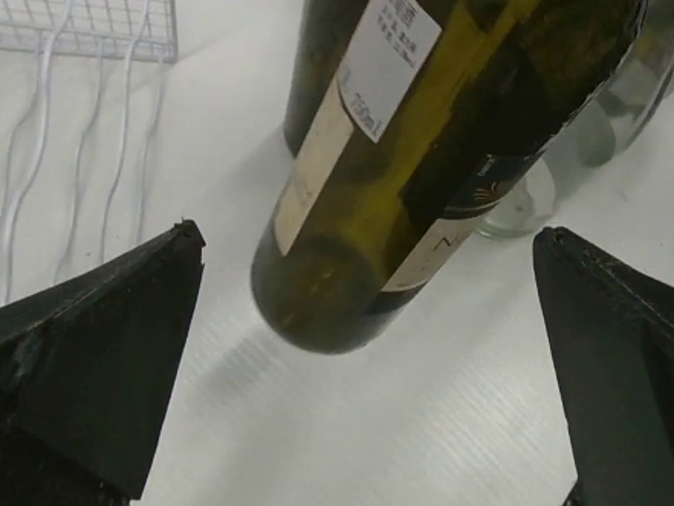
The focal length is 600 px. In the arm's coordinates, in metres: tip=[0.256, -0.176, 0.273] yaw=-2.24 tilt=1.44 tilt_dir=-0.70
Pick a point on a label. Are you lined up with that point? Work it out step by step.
Label: pixel (393, 42)
Where the gripper would land, going straight down: (281, 416)
Gap right in the image ~ 0.004 m
Gap up in the image ~ 0.061 m
Image right, in the arm's axes = (cos(yaw), sin(yaw)) = (cos(-2.24), sin(-2.24)) = (-0.620, -0.784)
Image up, in the arm's axes = (-sin(yaw), cos(yaw)) = (0.784, -0.620)
Move = gap right * image right + gap up * image up = 0.004 * (-0.620, -0.784) + 0.061 * (0.784, -0.620) = (0.045, -0.041) m
Target = tip + move = (0.256, -0.176) + (0.045, -0.041) = (0.301, -0.217) m
Distance to move = sqrt(0.045**2 + (-0.041)**2) = 0.061 m
Lined up (within 0.02 m)? 0.061 >= 0.02, so no
